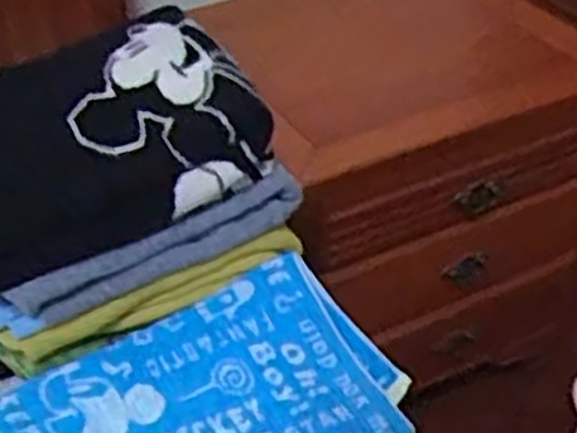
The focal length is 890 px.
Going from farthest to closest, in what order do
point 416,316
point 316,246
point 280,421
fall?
point 416,316 > point 316,246 > point 280,421

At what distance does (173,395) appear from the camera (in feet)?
2.359

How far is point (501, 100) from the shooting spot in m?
1.138

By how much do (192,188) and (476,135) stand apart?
1.643ft

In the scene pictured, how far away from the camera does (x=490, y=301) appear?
1.338 m

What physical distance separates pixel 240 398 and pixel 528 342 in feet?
2.706

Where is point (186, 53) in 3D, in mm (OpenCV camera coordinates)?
(-91, -146, 796)

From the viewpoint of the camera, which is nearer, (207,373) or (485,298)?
(207,373)

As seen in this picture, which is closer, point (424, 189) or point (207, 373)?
point (207, 373)

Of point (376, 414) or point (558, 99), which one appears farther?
point (558, 99)

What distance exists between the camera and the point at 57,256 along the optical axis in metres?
0.734

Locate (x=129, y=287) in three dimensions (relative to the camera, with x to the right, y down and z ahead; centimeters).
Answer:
(-13.7, 6.1, 76.1)

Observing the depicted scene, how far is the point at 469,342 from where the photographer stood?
136.9 centimetres

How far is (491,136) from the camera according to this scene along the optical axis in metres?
1.141

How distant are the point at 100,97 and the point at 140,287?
6.74 inches

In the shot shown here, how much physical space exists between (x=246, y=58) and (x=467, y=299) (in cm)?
48.5

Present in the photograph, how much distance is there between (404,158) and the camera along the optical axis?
1.083 metres

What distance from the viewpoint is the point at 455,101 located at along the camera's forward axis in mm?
1127

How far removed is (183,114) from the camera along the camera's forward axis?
2.458 ft

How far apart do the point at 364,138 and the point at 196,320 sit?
0.384 meters

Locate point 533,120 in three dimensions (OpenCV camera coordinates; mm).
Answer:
(315, -124, 1167)

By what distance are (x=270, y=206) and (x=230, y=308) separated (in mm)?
98

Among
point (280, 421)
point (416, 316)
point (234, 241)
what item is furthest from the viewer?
point (416, 316)
